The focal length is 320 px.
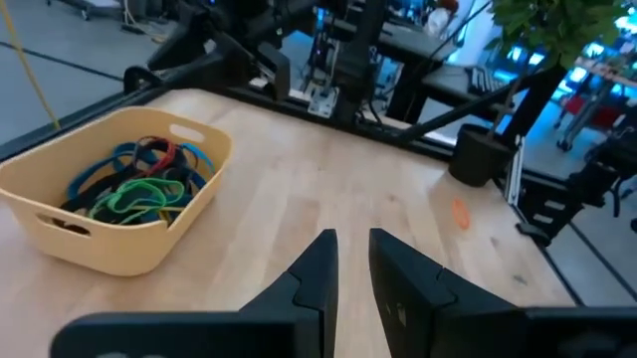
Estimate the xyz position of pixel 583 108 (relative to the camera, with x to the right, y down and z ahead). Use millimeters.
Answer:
(3208, -901, 3898)

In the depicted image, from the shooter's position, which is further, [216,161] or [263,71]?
[216,161]

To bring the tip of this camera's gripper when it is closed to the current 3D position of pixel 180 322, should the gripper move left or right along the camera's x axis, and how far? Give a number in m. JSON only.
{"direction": "left", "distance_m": 0.025}

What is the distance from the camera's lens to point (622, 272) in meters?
2.173

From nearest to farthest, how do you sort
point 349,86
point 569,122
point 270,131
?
point 270,131 < point 349,86 < point 569,122

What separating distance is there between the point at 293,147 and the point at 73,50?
313.3 centimetres

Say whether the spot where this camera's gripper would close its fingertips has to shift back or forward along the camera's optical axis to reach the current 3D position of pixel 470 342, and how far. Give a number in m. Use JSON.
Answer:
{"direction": "back", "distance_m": 0.063}

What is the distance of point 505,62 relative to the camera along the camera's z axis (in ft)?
1.936

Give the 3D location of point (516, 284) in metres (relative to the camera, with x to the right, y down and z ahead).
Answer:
(0.265, 0.139, 0.435)

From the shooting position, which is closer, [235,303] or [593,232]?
[235,303]

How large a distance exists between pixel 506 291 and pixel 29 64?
3.197 metres

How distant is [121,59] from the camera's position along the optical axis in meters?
2.825

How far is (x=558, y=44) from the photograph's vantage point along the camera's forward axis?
1.727 ft

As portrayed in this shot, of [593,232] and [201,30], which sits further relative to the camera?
[593,232]

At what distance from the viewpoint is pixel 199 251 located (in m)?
0.343

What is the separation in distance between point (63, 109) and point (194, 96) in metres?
1.906

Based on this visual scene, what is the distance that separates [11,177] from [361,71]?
1.815 feet

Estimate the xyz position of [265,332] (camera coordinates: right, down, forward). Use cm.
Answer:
(-0.6, 1.6, 3.5)

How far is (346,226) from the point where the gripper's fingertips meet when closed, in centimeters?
33.8

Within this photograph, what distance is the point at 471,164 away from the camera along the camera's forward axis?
0.630 m

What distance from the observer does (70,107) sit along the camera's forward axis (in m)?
2.019

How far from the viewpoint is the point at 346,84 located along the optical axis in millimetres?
682

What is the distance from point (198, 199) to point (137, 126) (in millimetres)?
150

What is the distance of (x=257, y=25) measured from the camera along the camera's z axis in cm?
33.9

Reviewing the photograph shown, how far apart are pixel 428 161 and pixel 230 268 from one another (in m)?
0.507

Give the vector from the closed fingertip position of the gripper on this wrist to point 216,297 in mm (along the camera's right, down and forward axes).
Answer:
(-109, 90, 194)

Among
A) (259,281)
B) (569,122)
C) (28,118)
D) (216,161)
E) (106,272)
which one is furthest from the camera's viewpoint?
(569,122)
